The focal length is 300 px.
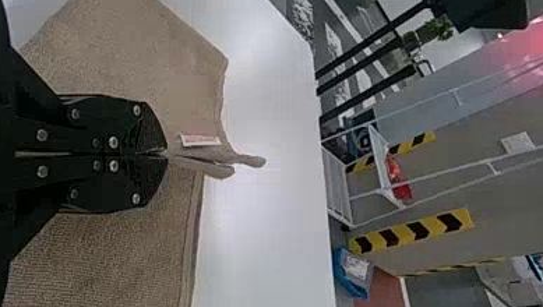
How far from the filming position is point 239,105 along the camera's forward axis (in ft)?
1.428

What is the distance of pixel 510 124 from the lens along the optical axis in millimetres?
1830

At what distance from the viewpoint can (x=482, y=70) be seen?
2133 millimetres

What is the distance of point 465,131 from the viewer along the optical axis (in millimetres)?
2000

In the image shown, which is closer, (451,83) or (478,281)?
(451,83)

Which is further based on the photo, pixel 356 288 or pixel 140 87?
pixel 356 288

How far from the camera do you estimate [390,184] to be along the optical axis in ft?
6.187

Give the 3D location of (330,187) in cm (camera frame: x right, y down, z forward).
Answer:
(41.7, 24.4, 217.6)

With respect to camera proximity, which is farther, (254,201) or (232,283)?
(254,201)

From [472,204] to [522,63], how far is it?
940 mm

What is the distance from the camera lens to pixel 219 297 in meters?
0.282

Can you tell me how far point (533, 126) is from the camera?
1739mm

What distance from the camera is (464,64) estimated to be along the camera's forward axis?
2.254 metres

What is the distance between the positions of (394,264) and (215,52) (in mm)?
2377

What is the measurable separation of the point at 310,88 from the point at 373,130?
1553 mm

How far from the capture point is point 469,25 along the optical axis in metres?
1.671

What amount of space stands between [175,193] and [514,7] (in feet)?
6.605

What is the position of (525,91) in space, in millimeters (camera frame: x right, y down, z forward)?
(1558, -382, 1860)

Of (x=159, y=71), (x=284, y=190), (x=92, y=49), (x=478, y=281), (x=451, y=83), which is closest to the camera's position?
(x=92, y=49)

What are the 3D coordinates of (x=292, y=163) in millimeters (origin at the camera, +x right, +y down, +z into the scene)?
(32, 16, 477)

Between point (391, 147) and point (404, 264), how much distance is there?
90.3 cm

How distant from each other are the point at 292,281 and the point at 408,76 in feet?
6.332

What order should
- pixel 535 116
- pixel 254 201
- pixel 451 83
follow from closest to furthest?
pixel 254 201 → pixel 535 116 → pixel 451 83
